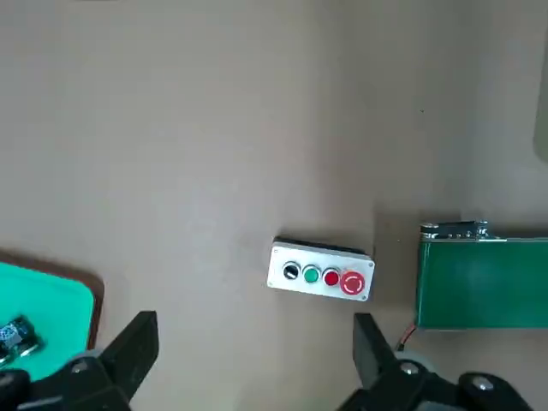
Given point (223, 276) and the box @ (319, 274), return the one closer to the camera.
box @ (319, 274)
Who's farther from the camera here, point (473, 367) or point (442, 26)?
point (473, 367)
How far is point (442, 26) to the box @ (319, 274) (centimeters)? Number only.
45.8
